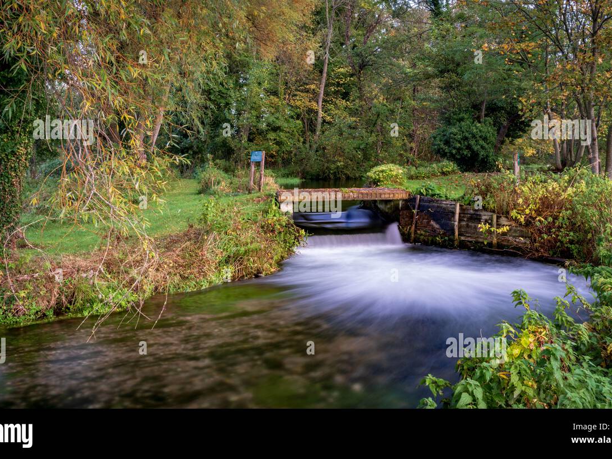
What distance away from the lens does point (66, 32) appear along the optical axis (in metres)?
6.48

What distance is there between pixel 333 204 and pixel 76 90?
11807mm

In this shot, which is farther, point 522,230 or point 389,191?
point 389,191

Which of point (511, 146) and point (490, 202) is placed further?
point (511, 146)

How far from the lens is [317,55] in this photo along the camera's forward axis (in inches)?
1395

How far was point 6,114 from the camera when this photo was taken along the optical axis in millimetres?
7658

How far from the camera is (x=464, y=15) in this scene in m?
29.4

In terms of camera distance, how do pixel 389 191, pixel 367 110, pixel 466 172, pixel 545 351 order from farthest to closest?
pixel 367 110, pixel 466 172, pixel 389 191, pixel 545 351

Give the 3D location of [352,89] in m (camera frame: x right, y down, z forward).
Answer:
(3.64, -10.87, 36.12)

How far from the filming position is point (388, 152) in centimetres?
3253

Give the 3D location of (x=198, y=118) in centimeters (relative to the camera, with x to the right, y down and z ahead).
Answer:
(-651, -675, 2841)

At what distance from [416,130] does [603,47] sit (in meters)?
23.1

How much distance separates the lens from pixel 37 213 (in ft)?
45.5

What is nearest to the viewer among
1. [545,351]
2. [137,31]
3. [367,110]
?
[545,351]

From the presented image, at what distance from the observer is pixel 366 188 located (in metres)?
16.7

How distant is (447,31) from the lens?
29.6 meters

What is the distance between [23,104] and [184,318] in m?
4.48

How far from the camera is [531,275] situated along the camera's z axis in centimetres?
1099

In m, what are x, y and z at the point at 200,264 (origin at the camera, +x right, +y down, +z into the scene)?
(-2.36, 0.77, 10.44)

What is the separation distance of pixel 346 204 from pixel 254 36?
337 inches

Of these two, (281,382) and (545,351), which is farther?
(281,382)

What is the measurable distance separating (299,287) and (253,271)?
1323 millimetres

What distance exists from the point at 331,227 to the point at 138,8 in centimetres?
909
